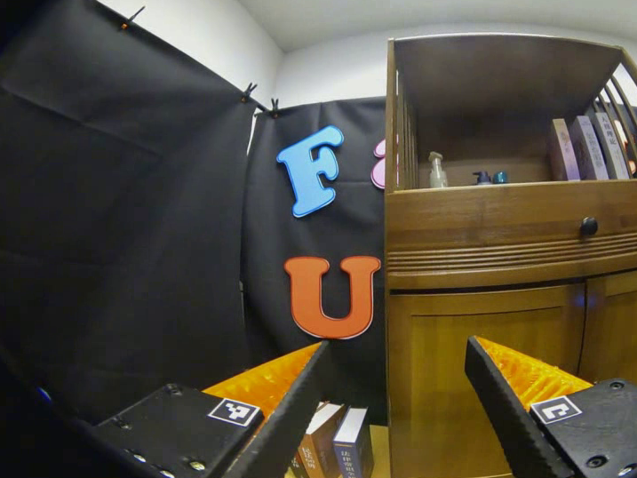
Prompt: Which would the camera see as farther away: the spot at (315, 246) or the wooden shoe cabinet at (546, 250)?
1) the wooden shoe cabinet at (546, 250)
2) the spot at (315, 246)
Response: 2) the spot at (315, 246)

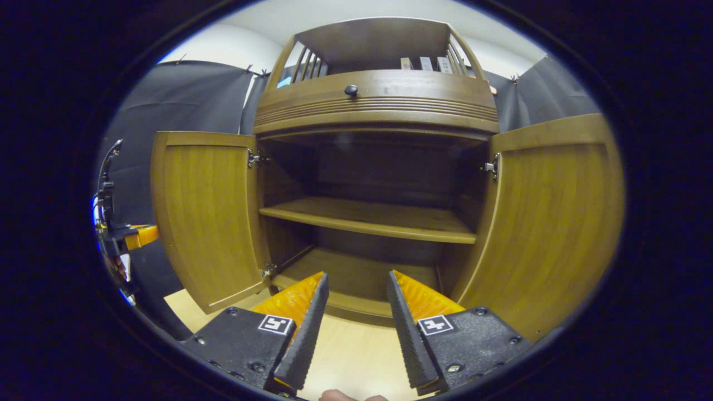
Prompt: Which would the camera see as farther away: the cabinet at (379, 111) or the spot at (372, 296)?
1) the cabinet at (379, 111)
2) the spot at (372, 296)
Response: 2) the spot at (372, 296)

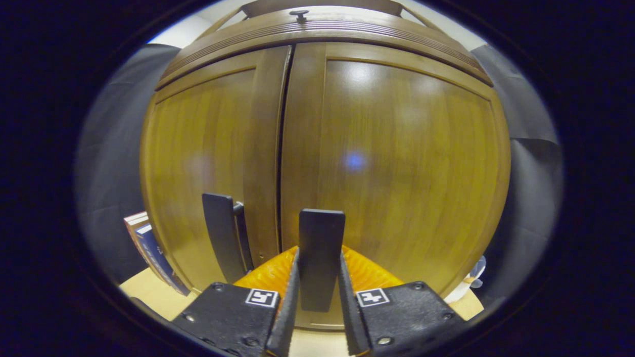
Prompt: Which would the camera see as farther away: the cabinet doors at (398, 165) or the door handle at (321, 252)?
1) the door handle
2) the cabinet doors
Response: 2) the cabinet doors

